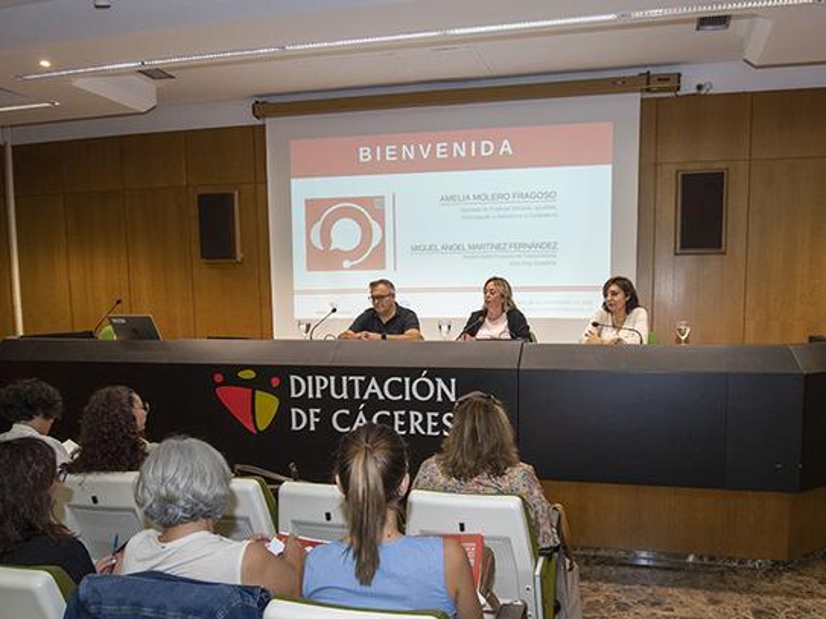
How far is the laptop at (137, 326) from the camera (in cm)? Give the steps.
Endpoints: (109, 327), (158, 327)
True size ≈ 32.5 cm
Size in the image = 158 - 109 = 49 px
Focal length ≈ 690 px
Distance = focal length * true size / size in the image = 690 * 32.5 / 49 = 457.7 cm
